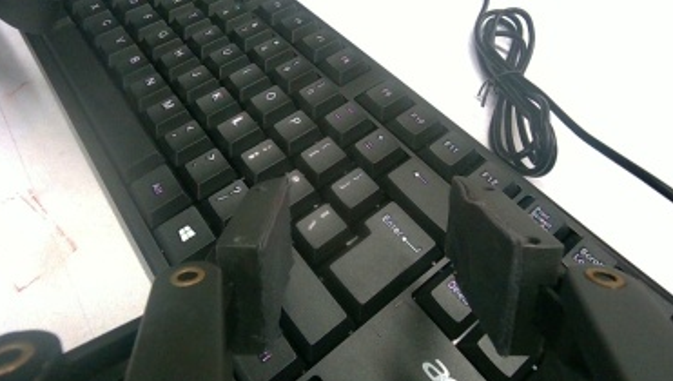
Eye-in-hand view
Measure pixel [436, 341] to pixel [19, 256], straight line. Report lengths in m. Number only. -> 0.158
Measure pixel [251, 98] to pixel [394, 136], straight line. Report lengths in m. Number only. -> 0.063
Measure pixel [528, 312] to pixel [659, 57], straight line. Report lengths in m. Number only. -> 0.235
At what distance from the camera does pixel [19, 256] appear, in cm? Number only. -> 15.1
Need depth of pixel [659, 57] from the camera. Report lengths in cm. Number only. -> 22.3
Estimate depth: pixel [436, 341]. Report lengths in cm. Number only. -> 11.9
